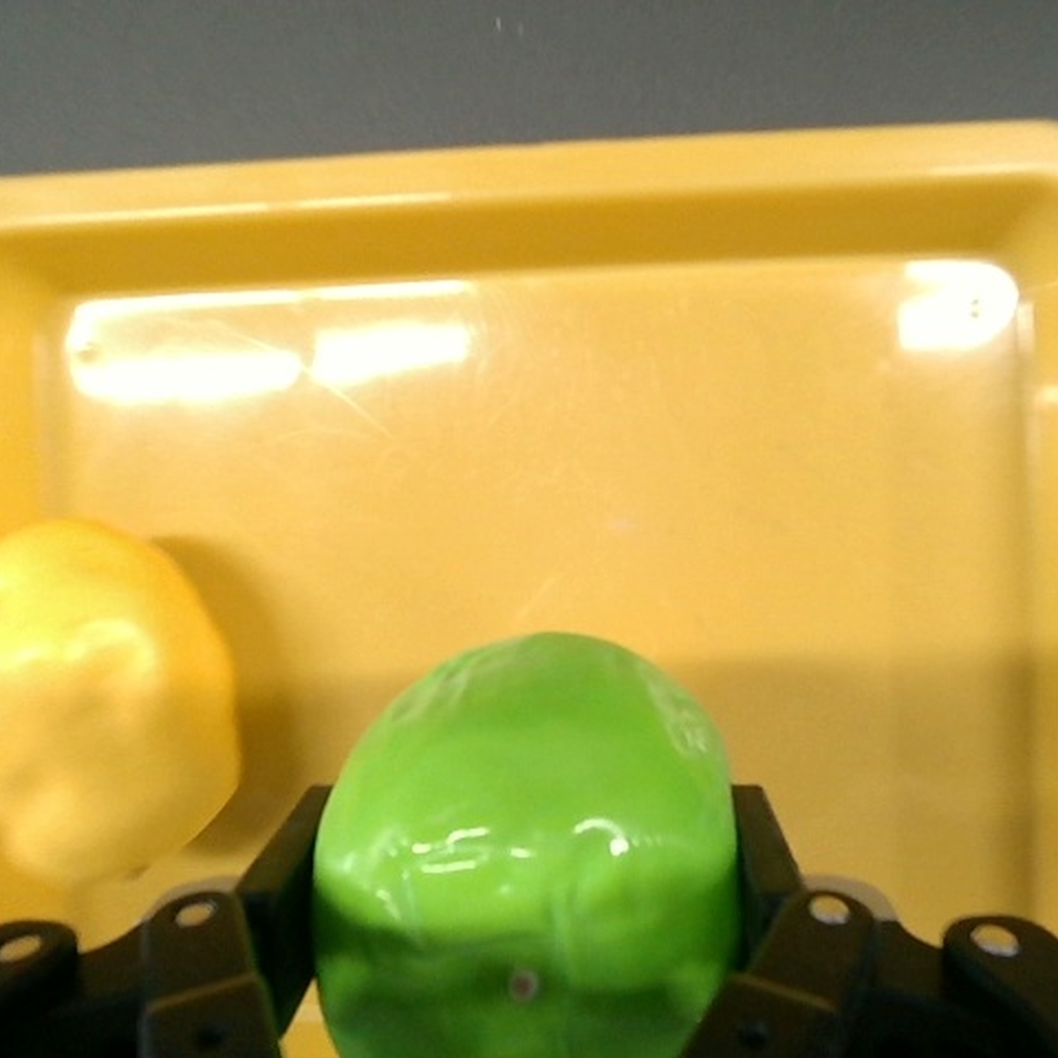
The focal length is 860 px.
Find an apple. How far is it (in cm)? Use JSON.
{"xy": [525, 849], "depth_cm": 11.4}
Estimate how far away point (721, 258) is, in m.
0.234
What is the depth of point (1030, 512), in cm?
23.4
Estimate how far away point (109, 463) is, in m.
0.246
